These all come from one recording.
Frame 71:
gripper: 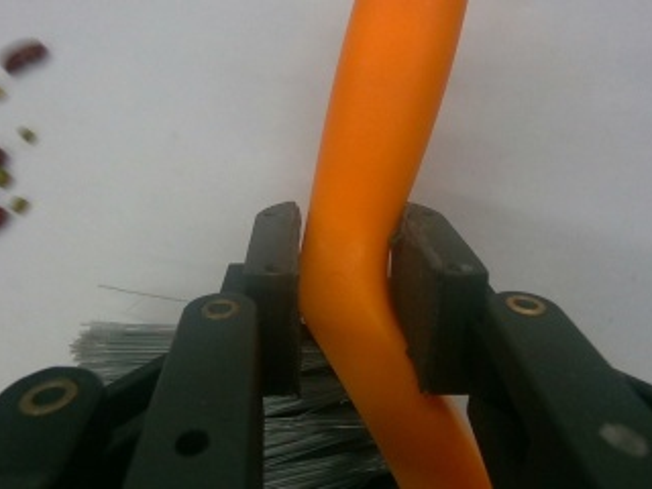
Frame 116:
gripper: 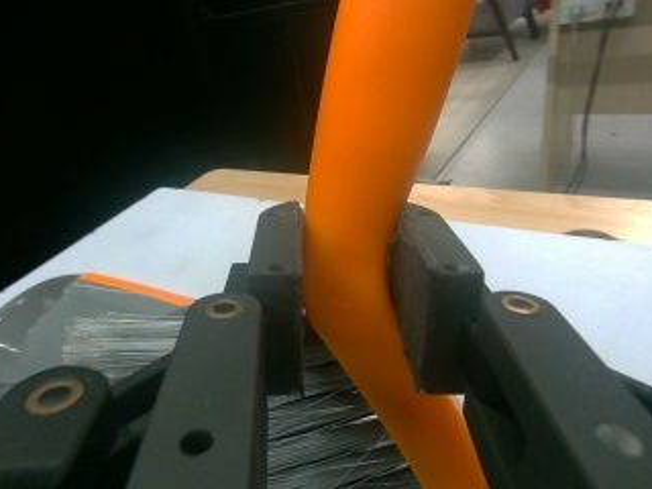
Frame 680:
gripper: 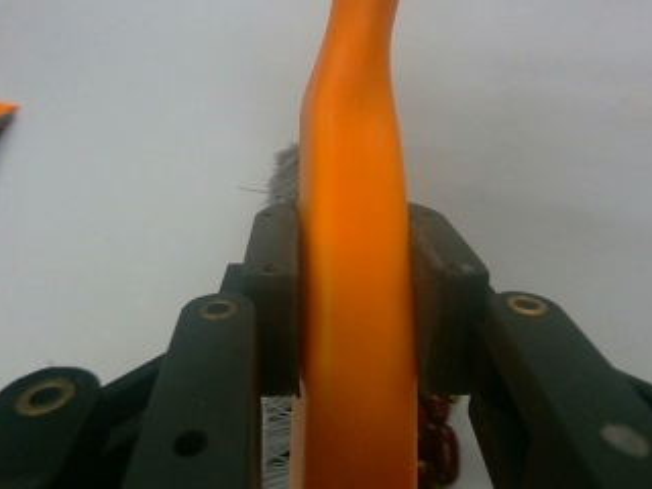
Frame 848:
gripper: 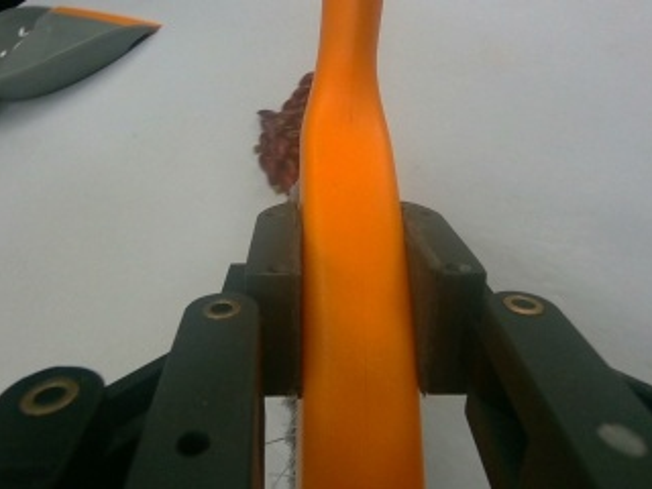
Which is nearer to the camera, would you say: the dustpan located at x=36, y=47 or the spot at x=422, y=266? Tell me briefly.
The spot at x=422, y=266, it seems.
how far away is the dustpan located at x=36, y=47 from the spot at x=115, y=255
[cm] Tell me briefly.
The distance is about 32.1cm.
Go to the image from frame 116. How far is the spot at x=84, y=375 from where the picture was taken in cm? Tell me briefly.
Somewhere near 6.3cm.
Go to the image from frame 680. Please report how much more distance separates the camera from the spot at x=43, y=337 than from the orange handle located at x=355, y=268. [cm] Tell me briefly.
By about 8.8cm.
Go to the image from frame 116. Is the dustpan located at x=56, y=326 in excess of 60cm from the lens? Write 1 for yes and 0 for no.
0
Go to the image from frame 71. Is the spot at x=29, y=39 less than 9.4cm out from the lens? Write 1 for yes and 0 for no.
0
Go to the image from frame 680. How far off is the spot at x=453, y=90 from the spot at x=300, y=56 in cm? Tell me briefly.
They're about 7.1cm apart.
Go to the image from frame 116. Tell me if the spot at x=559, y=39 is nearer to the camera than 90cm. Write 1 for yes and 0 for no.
0
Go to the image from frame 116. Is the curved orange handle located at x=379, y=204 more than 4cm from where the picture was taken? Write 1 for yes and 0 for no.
1
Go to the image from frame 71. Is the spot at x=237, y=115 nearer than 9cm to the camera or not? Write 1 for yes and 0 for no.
0
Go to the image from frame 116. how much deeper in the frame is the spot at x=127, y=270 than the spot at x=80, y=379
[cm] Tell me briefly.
It's 41.7cm farther away.
